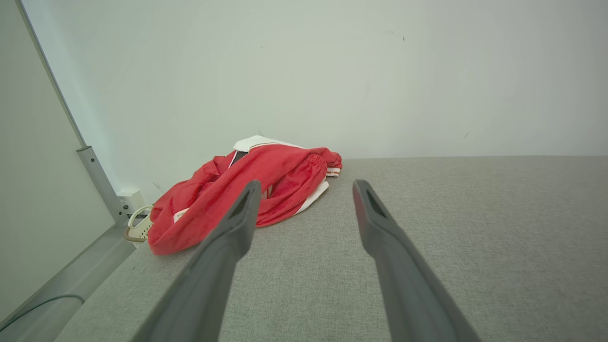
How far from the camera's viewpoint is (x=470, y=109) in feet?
1.844

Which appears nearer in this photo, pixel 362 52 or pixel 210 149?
pixel 362 52

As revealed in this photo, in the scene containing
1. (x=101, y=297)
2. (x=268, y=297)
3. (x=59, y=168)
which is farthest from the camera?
(x=59, y=168)

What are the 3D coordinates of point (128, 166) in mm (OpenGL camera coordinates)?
(-632, -12, -829)

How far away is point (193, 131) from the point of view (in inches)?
28.55

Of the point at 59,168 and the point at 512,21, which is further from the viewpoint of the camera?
the point at 59,168

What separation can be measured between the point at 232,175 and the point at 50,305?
823 mm

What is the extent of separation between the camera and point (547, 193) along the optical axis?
0.989 feet

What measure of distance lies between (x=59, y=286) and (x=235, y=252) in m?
0.986

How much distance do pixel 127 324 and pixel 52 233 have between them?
70.7 cm

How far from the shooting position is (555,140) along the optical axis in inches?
21.61

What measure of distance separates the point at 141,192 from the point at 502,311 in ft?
3.371

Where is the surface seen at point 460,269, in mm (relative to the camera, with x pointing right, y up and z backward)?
(154, -102, -219)

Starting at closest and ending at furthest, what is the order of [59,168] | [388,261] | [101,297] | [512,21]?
[388,261] → [101,297] → [512,21] → [59,168]

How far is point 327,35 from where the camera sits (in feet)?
1.838

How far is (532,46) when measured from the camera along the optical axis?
1.598 feet

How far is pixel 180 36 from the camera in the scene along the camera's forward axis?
2.047 ft

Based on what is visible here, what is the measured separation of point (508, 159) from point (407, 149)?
231mm

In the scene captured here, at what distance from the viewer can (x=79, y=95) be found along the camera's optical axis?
2.419 feet

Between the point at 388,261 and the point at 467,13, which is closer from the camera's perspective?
the point at 388,261

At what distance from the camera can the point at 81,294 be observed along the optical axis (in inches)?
25.69

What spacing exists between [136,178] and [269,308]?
2.808 ft

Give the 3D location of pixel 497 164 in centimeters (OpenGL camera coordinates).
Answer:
(35.2, -0.1, -40.6)
